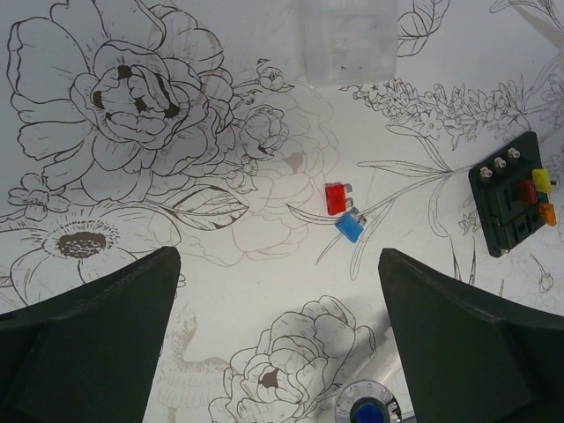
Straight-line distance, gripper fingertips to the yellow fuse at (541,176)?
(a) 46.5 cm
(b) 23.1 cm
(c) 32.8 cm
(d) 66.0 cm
(b)
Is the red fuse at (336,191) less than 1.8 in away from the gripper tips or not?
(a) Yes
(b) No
(b)
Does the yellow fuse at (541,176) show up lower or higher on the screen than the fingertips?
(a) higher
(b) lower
(a)
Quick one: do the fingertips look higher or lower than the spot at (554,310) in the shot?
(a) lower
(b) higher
(b)
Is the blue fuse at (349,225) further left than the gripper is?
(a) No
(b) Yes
(a)
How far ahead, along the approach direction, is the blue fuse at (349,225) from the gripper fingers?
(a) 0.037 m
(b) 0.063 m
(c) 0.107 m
(b)
